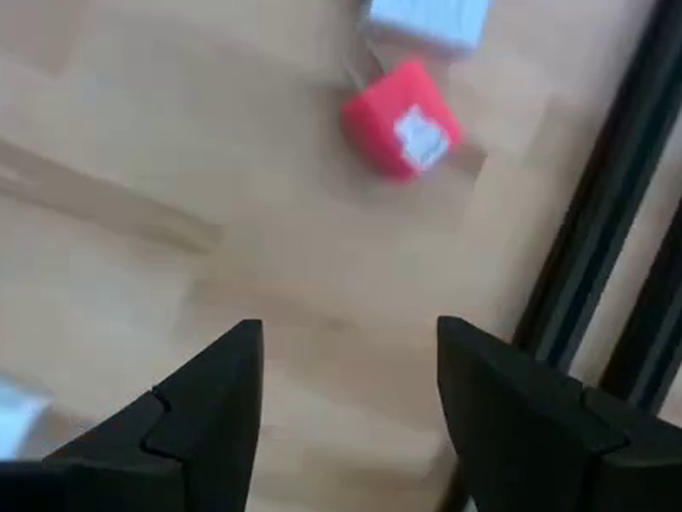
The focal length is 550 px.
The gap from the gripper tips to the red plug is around 0.125 m.
